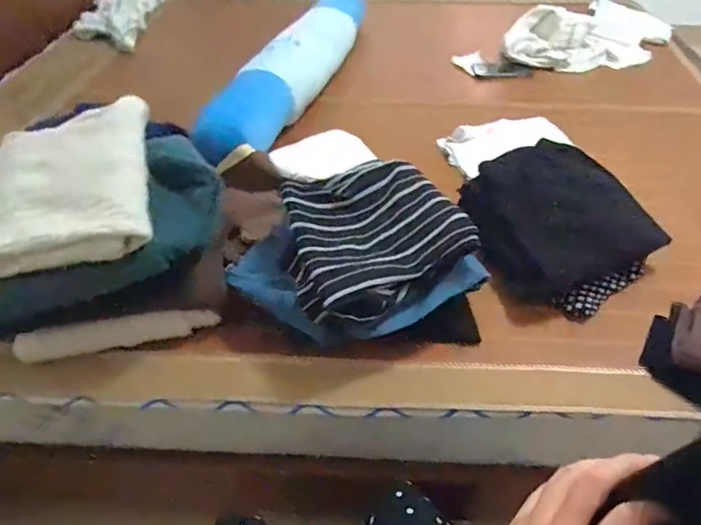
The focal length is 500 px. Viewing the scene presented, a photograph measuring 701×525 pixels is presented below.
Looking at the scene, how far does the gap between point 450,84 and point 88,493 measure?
1292mm

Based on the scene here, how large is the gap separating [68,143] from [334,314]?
41.1 centimetres

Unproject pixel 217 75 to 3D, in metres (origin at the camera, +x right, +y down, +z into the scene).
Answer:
(-0.436, -0.625, 1.727)

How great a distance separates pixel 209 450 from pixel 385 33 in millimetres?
1326

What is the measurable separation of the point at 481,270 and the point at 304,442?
0.523 meters

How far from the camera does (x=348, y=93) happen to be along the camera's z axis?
130.0 cm

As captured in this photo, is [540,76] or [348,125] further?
[540,76]

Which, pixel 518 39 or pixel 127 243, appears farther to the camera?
pixel 518 39

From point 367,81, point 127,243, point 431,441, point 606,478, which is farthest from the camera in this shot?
point 367,81

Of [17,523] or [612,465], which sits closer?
[612,465]

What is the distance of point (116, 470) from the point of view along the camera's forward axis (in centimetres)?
88.8

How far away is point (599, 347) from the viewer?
725 millimetres

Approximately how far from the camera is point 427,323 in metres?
0.728

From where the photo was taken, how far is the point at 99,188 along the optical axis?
26.83 inches

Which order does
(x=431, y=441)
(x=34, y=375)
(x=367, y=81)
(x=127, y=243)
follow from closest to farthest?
(x=127, y=243)
(x=34, y=375)
(x=431, y=441)
(x=367, y=81)

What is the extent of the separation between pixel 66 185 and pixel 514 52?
4.249 ft

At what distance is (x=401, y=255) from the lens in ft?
2.316

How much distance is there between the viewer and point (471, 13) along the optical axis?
5.640 ft

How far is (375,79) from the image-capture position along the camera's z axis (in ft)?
4.576

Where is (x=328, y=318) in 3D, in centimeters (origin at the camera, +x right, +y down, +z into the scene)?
(-2.6, 7.5, 66.5)

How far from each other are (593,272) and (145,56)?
4.662 feet

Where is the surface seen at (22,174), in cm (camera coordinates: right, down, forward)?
(-41.4, -11.1, 67.4)

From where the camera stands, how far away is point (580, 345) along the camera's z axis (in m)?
0.731
